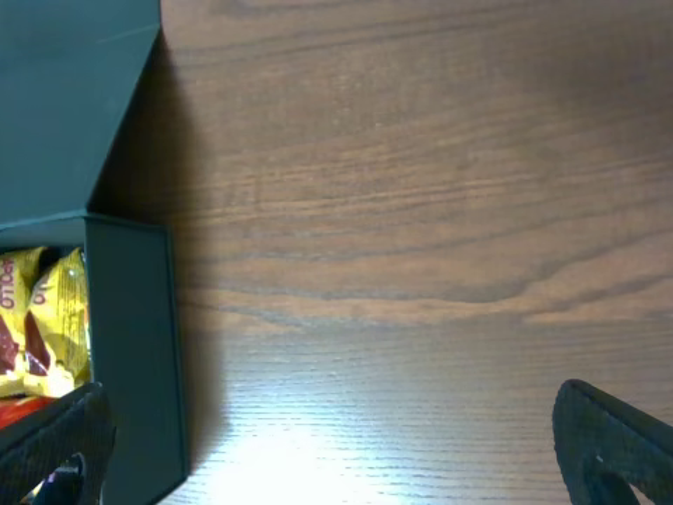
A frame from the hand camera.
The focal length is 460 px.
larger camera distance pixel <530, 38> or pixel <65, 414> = pixel <530, 38>
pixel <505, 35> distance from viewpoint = 29 cm
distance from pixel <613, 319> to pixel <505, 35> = 18 cm
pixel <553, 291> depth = 27 cm
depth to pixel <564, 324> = 27 cm
